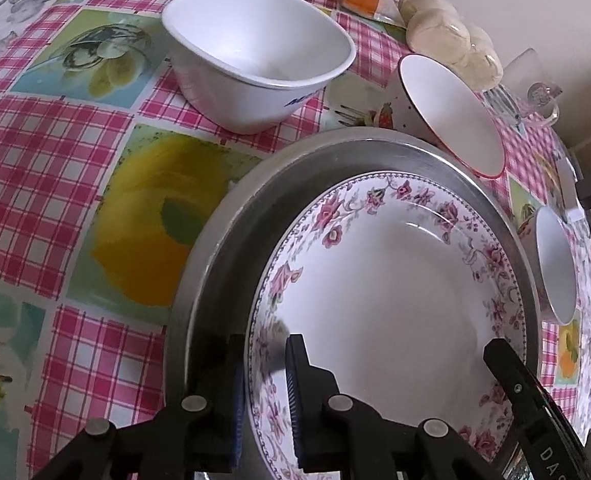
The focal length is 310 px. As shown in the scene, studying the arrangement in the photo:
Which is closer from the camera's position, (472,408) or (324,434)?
(324,434)

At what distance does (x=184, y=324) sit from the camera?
0.314 feet

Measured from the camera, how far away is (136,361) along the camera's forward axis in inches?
5.20

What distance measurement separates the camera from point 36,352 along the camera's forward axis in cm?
11.2

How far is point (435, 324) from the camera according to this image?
167mm

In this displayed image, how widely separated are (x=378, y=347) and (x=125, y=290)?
13.4 cm

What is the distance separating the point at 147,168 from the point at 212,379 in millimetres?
132

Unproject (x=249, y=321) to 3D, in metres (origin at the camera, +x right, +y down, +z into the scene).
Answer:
(-0.016, 0.029, 0.109)

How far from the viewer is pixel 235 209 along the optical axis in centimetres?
11.3

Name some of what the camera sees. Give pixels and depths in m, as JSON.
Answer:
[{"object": "floral plate", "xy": [394, 301], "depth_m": 0.161}, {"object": "steel tray", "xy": [210, 271], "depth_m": 0.104}]

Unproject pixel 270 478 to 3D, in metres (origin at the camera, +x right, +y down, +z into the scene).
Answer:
(-0.007, 0.087, 0.091)

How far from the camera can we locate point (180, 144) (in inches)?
6.96

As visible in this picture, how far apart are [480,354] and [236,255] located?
0.167 m

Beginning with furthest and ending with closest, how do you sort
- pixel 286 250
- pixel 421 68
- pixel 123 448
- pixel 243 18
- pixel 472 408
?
1. pixel 421 68
2. pixel 243 18
3. pixel 472 408
4. pixel 286 250
5. pixel 123 448

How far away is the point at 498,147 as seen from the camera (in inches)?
8.41

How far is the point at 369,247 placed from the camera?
0.526 feet

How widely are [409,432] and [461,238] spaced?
0.138 m

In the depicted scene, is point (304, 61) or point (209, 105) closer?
point (209, 105)
